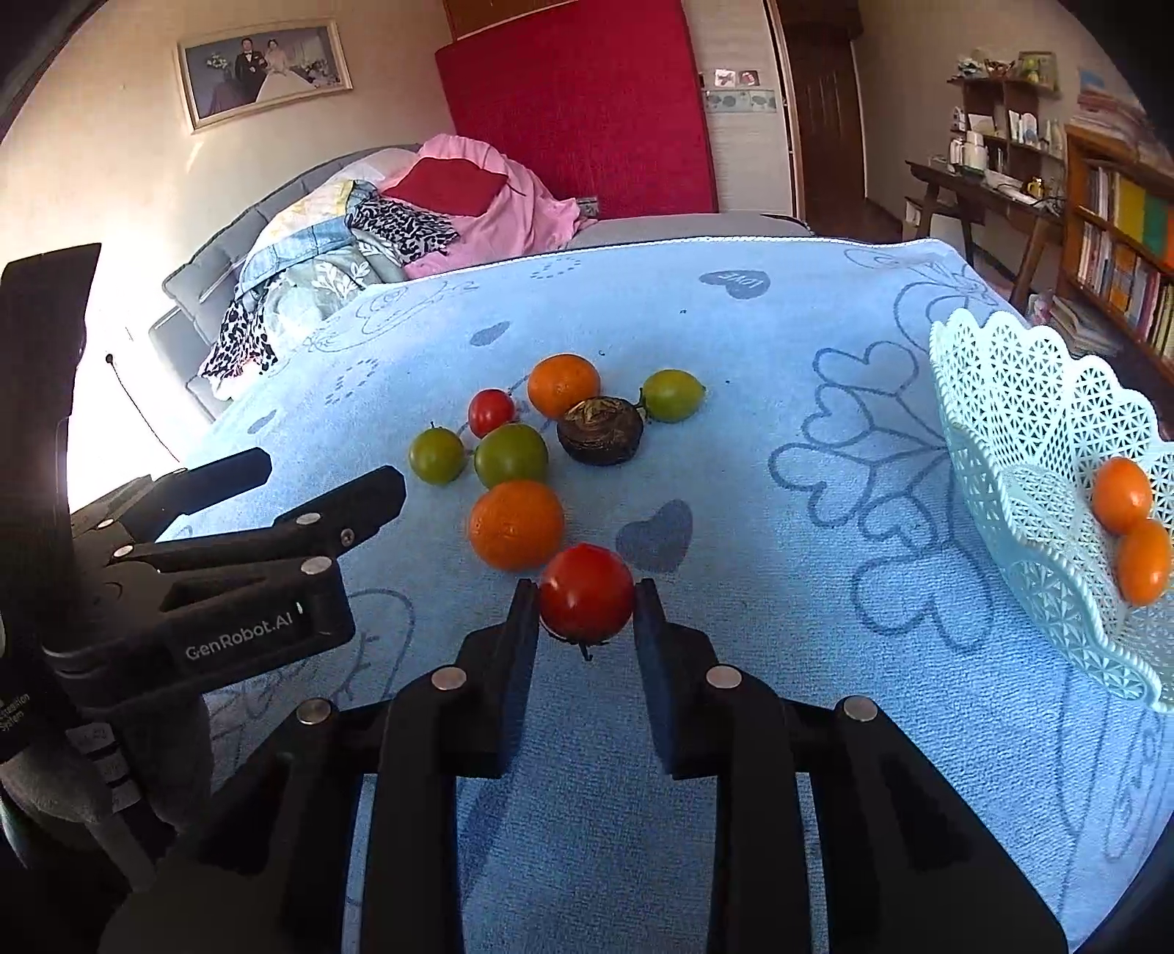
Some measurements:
The true width of the red tomato is 26 millimeters.
The nearer to the camera, of the blue towel and the red tomato, is the red tomato.
